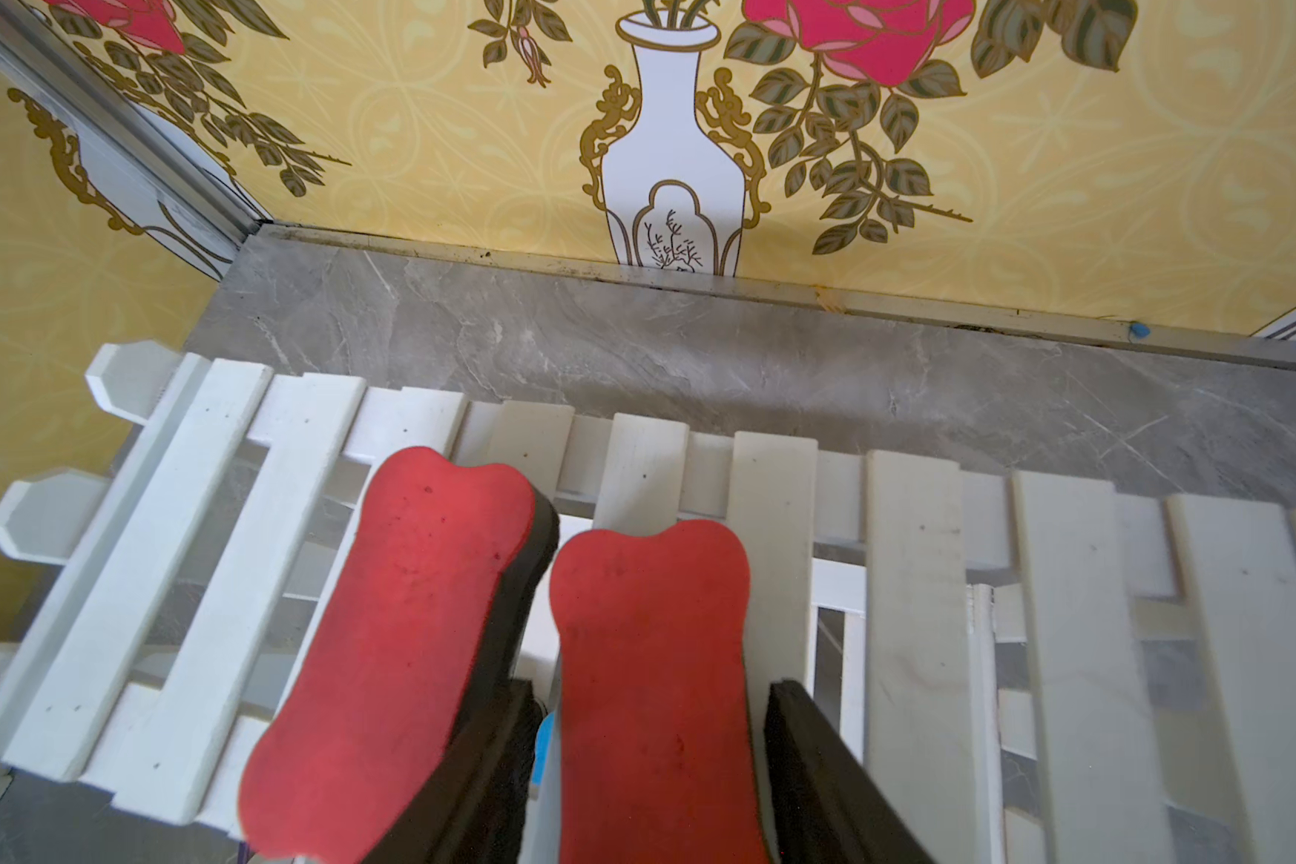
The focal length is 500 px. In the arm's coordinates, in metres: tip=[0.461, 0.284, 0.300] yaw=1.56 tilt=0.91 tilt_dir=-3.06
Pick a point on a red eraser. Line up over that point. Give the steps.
Red eraser: pixel (648, 612)
Going straight down, the gripper lands at: (642, 708)
Error right in the picture ~ 0.003 m
Error up in the picture ~ 0.014 m
Picture right, in the arm's axes = (cos(yaw), sin(yaw)) = (cos(1.56), sin(1.56)) = (0.011, 1.000)
Picture up, in the arm's axes = (-sin(yaw), cos(yaw)) = (-1.000, 0.011)
Move = error right * picture right + error up * picture up = 0.003 * (0.011, 1.000) + 0.014 * (-1.000, 0.011) = (-0.014, 0.003) m
New position = tip + move = (0.461, 0.284) + (-0.014, 0.003) = (0.447, 0.287) m
Distance to move = sqrt((-0.014)**2 + 0.003**2) = 0.014 m
Lined up already (within 0.02 m)? 0.014 < 0.02, so yes
